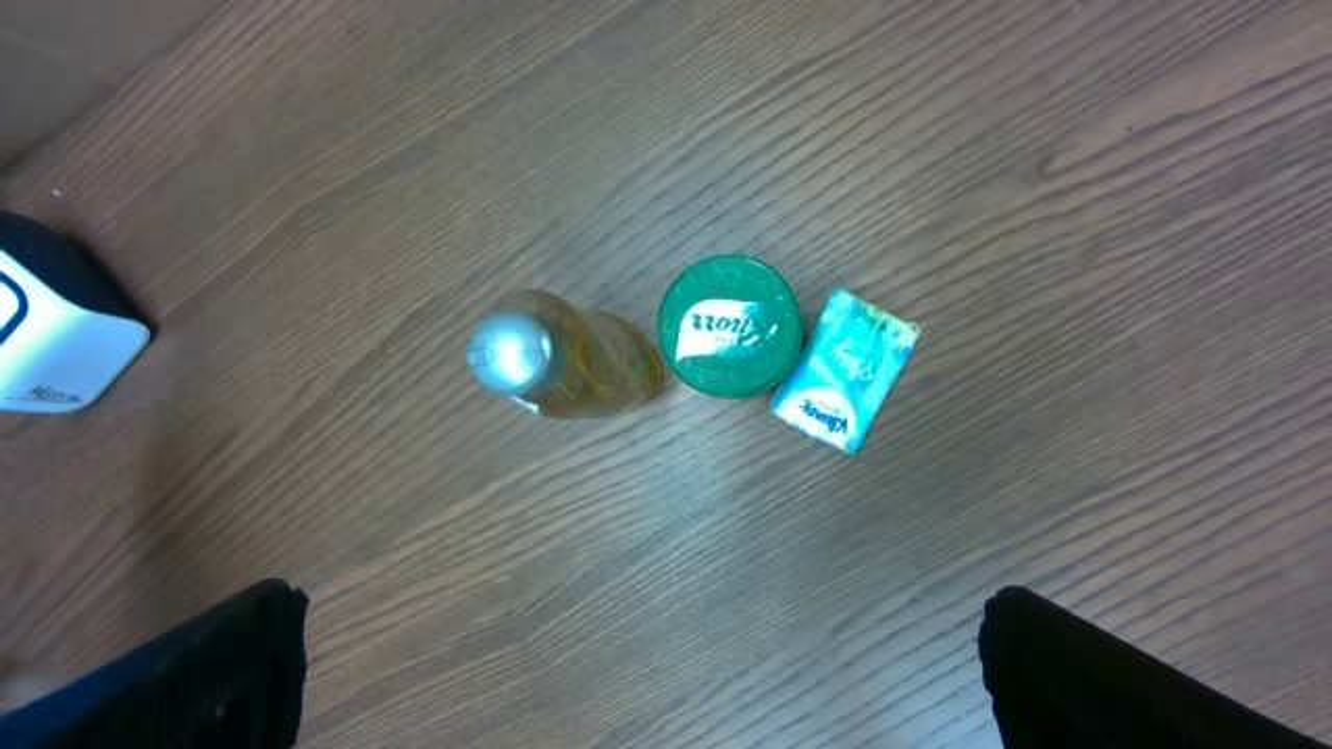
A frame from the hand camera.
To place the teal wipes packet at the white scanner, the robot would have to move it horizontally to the left in the image.
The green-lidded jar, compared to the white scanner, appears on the right side in the image.
